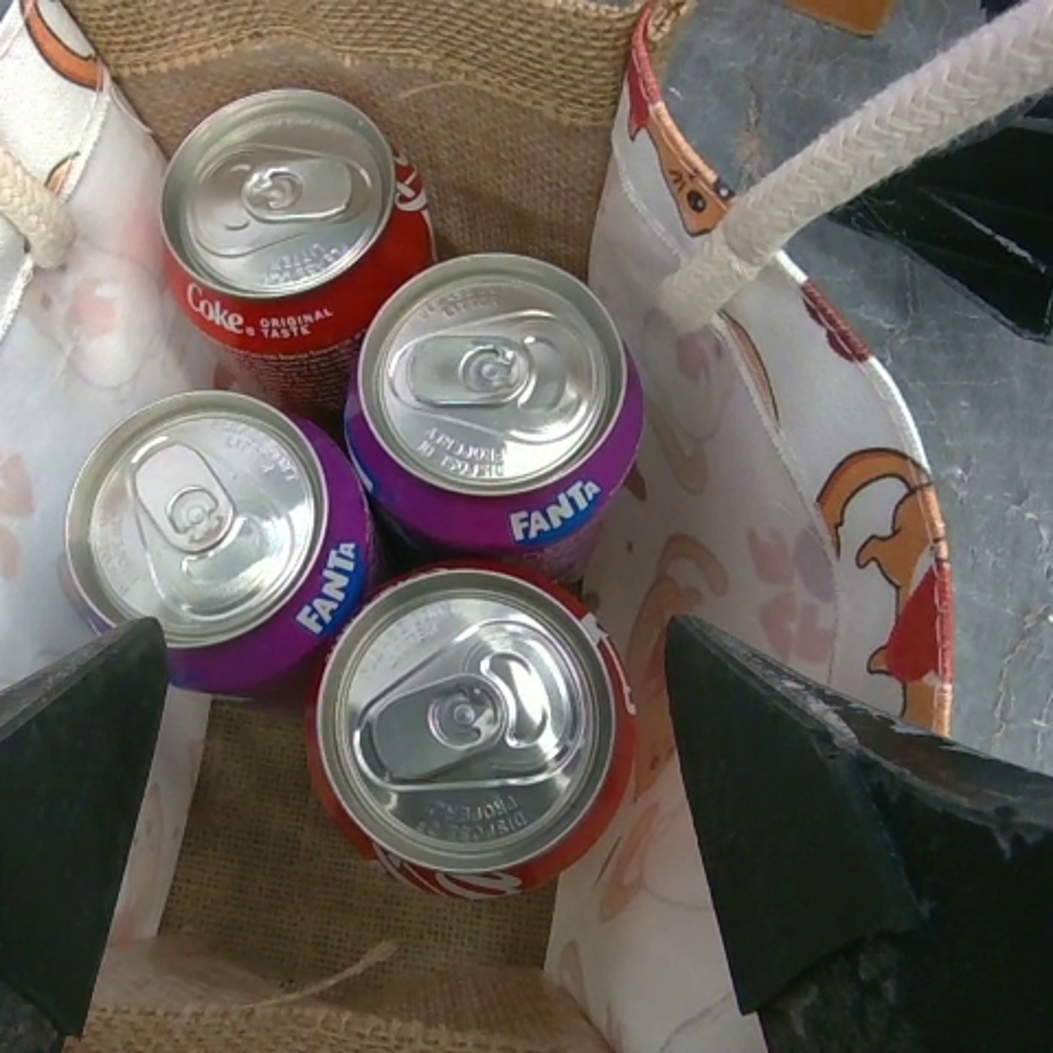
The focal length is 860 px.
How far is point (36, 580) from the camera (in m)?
0.199
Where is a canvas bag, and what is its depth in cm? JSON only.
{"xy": [779, 516], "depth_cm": 16.4}
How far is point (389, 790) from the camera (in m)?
0.152
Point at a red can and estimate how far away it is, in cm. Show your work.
Location: (292, 213)
Opposite edges: (223, 343), (359, 112)
Size in pixels = sqrt((359 - 223)^2 + (343 - 112)^2) = 268 px
True size: about 6.0 cm
Distance = focal length * true size / size in pixels = 860 * 6.0 / 268 = 19.3 cm
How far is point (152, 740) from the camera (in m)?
0.141
